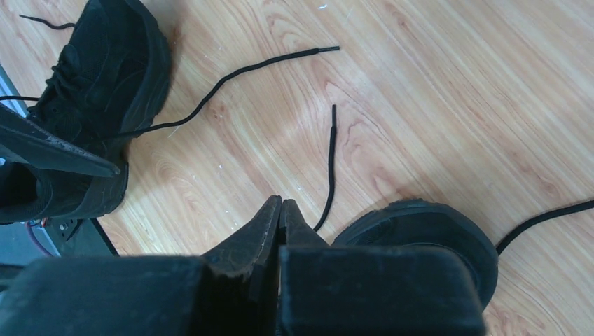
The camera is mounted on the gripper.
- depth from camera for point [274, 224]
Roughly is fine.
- about 0.10 m
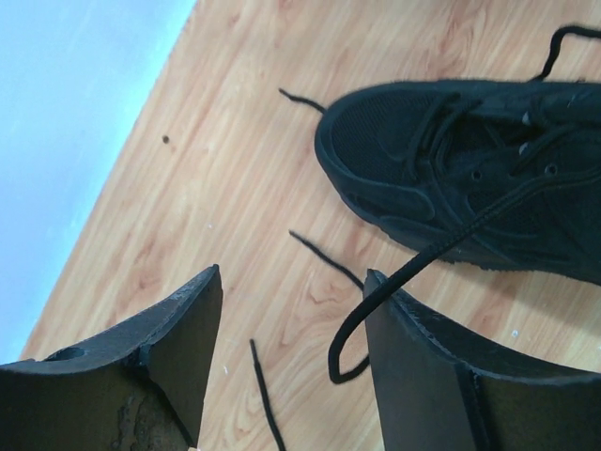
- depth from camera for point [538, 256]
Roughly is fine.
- about 0.16 m
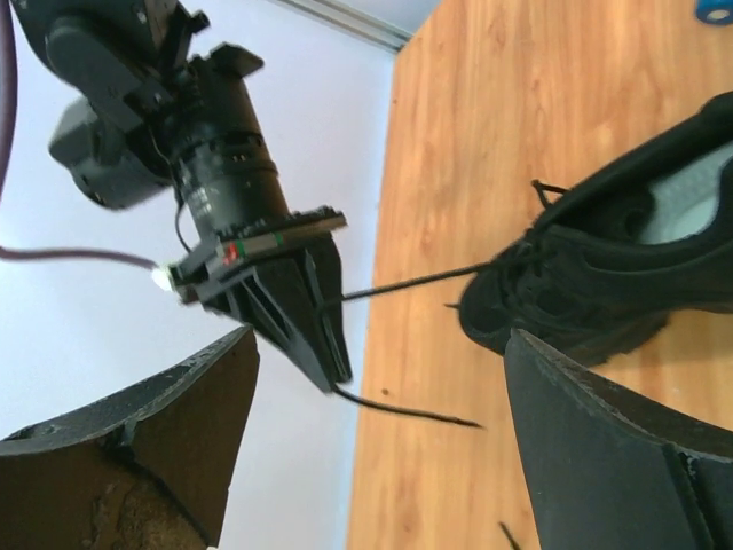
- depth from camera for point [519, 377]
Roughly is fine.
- about 0.13 m
